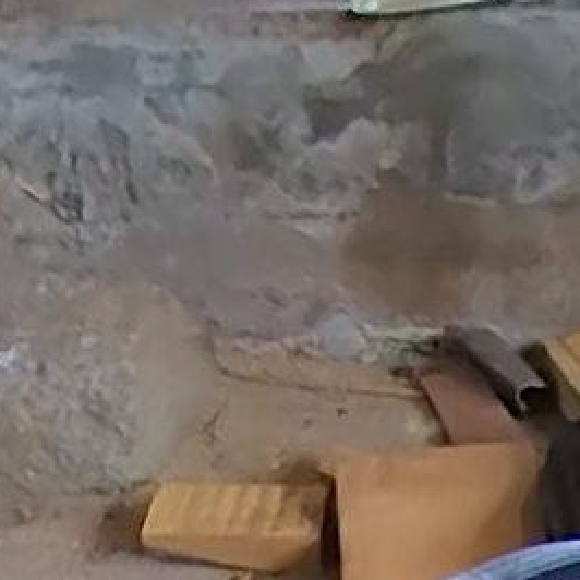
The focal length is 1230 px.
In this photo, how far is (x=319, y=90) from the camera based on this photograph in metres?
1.11

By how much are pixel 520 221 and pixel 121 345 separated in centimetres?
37.6

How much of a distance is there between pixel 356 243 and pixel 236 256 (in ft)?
0.38

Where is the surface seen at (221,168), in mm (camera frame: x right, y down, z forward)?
(-62, -111, 1154)

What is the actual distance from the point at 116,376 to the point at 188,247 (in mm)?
212

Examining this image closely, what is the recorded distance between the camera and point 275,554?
958 mm

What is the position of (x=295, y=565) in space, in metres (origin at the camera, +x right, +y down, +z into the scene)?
(0.004, 0.216, 0.953)

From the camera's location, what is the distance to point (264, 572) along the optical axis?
956mm

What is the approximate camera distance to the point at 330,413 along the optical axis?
1170 millimetres

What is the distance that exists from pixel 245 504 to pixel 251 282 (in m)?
0.27

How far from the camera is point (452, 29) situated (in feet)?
3.44

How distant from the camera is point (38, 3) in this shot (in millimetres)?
1212

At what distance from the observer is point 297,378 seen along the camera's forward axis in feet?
4.00

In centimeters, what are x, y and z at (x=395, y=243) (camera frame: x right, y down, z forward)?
(10.0, -4.4, 116.0)

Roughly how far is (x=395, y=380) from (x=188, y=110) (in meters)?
0.32

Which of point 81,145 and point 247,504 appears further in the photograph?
point 81,145

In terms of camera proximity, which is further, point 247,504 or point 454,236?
point 454,236

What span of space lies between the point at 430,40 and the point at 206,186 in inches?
9.88

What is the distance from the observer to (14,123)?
117.0 cm

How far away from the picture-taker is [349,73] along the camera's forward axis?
1100mm
